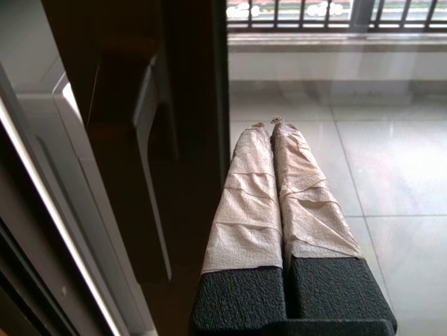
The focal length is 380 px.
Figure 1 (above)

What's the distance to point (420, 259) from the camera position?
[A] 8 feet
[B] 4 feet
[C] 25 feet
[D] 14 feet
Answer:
B
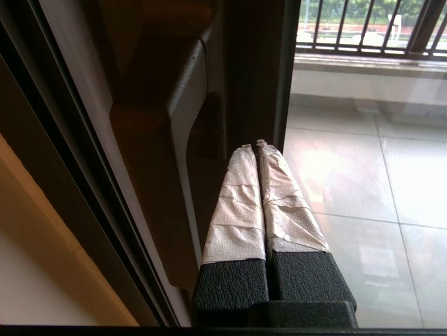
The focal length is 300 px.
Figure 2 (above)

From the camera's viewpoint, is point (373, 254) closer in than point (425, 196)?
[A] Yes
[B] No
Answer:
A
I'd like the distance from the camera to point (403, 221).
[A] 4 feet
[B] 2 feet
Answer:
A
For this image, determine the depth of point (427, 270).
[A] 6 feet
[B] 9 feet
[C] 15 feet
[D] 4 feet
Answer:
D
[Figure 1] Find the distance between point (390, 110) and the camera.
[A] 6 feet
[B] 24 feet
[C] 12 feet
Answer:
A
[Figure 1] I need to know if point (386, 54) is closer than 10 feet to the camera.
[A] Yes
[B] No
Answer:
A
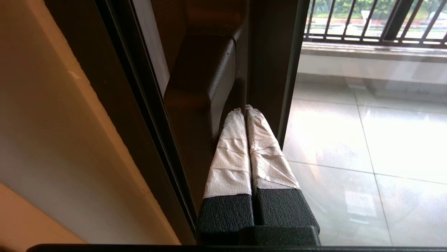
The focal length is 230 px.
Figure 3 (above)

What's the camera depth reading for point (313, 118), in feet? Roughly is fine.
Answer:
5 feet
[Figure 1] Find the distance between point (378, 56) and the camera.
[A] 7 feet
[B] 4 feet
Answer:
A
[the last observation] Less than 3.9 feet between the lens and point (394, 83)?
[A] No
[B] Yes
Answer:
A
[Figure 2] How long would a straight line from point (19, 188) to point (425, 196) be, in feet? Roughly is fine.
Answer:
5 feet
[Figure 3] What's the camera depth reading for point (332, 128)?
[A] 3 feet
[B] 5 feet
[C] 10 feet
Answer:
B
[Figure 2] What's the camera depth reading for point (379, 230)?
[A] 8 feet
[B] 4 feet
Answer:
B
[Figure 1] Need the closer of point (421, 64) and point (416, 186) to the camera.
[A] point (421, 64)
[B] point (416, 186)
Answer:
B
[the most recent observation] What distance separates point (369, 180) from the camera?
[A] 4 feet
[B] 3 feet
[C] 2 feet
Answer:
A
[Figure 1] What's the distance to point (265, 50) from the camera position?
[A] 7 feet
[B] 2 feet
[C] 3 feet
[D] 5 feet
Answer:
A
